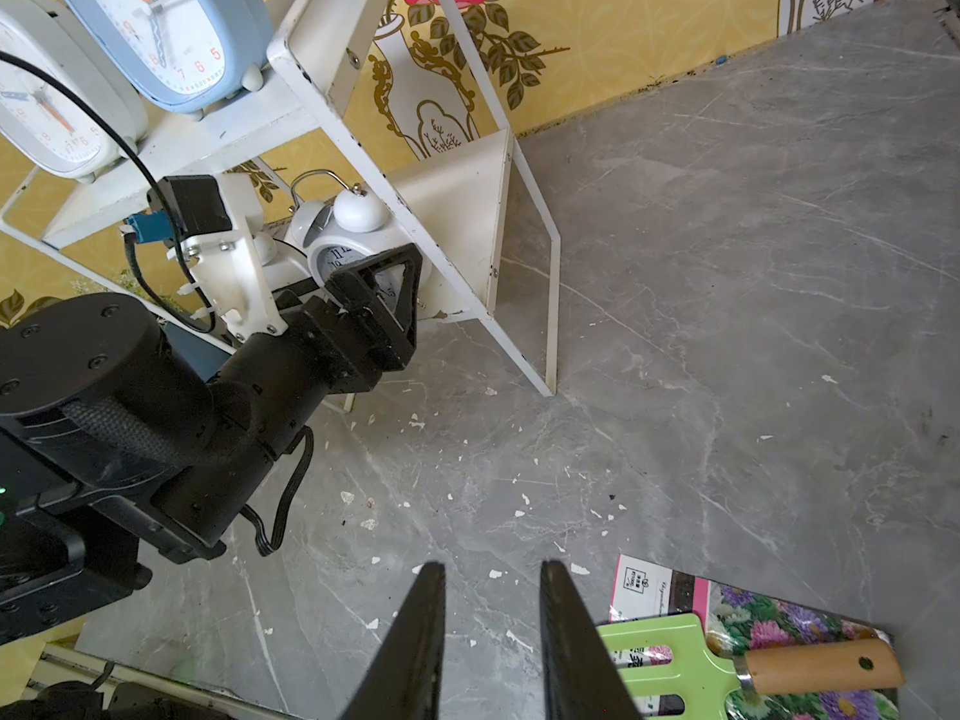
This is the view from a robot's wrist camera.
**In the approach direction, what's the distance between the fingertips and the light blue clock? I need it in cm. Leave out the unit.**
20.9

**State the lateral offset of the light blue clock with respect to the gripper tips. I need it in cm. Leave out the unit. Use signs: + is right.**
-16.5

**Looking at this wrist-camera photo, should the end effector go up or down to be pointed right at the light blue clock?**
up

